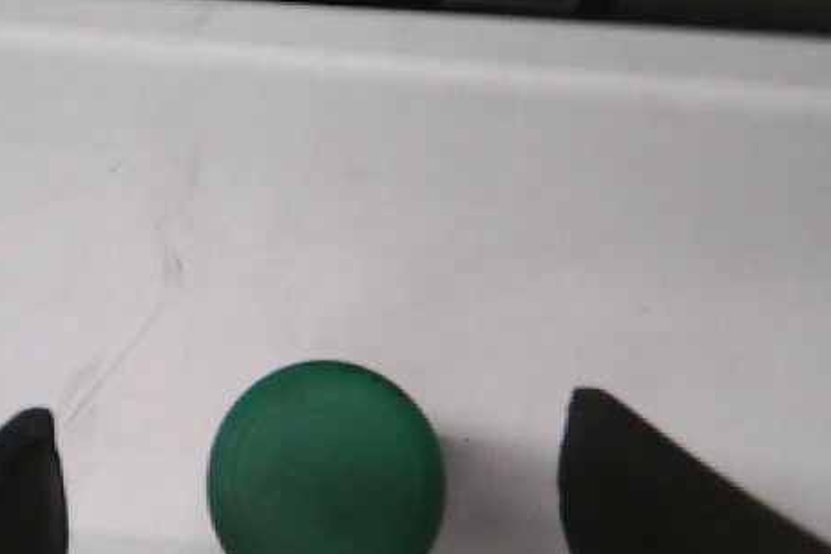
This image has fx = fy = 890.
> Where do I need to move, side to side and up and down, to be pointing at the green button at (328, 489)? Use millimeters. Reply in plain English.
I'd say 1 millimetre to the right and 17 millimetres down.
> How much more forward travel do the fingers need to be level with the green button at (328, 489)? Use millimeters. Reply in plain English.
Close to 18 millimetres.
